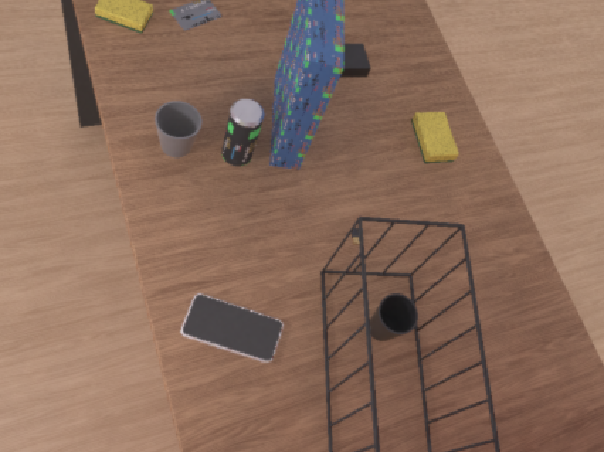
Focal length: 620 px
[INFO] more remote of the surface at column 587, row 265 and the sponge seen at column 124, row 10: The surface at column 587, row 265
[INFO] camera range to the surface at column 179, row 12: 120.6 cm
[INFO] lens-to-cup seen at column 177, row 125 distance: 107.5 cm
